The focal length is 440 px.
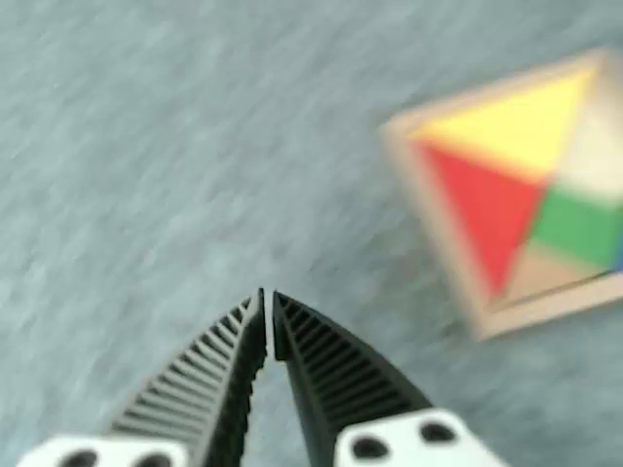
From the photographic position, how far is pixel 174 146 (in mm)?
238

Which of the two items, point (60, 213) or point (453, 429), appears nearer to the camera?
point (453, 429)

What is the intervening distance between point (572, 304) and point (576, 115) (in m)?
0.083

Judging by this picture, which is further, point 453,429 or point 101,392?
point 101,392

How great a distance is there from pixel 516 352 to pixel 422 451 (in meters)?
0.142

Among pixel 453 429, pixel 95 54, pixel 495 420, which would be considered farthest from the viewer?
pixel 95 54

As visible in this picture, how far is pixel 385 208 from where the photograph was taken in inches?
8.60

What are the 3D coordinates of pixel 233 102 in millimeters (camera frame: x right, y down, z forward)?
(-38, -69, 238)

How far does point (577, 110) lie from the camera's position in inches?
7.75

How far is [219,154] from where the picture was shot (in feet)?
0.767

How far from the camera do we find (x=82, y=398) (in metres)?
0.209

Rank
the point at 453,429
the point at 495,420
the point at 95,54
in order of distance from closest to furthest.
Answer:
the point at 453,429, the point at 495,420, the point at 95,54

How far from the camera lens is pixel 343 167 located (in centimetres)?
22.6

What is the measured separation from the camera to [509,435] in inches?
7.25

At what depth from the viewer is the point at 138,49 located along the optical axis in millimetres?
244

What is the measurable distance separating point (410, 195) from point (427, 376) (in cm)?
8.5

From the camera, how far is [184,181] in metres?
0.232

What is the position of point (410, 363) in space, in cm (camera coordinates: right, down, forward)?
(4.7, 5.9, 19.4)

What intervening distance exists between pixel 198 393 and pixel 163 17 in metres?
0.224

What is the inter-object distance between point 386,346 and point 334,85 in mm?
136

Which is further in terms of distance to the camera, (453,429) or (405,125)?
(405,125)

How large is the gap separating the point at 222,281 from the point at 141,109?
0.355ft

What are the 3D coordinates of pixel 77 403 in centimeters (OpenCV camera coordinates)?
(-10.7, 8.2, 20.9)
